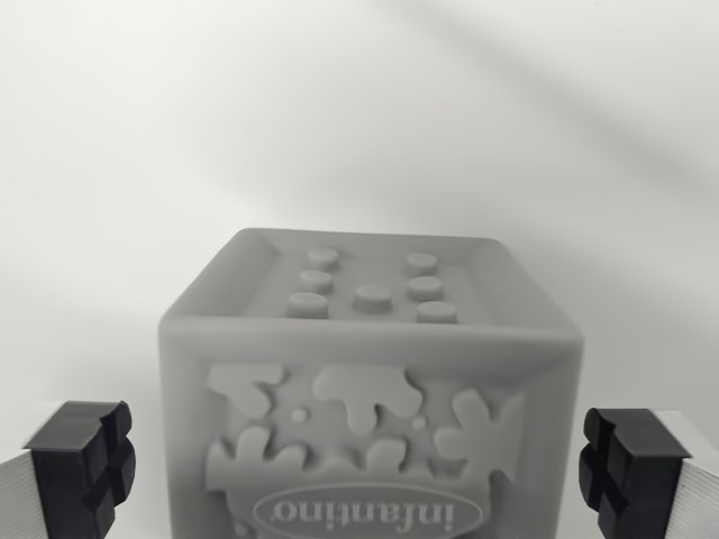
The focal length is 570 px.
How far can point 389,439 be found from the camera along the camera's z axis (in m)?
0.077

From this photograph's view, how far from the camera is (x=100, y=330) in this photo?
0.405 feet

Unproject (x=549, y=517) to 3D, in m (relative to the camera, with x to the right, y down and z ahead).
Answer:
(0.026, 0.035, 0.081)

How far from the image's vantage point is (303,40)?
0.107m

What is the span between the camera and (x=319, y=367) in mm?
74

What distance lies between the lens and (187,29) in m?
0.106

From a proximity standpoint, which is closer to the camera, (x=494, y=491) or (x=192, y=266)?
(x=494, y=491)

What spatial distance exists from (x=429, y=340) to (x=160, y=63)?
0.076m

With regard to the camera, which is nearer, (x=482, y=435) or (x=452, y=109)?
(x=482, y=435)

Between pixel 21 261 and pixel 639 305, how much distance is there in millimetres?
130

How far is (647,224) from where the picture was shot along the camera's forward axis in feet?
0.383

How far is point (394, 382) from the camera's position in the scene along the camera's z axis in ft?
0.244

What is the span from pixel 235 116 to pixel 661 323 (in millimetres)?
98

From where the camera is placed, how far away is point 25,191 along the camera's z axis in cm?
11.5

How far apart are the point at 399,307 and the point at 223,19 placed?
63 mm

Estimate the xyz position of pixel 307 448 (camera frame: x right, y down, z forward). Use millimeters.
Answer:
(-8, 24, 77)

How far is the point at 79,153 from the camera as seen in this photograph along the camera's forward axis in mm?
113

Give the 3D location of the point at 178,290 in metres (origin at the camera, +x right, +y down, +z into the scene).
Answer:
(-0.040, 0.004, 0.121)

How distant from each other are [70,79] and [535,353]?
0.098 m

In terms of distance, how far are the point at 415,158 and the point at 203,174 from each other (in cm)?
4.2
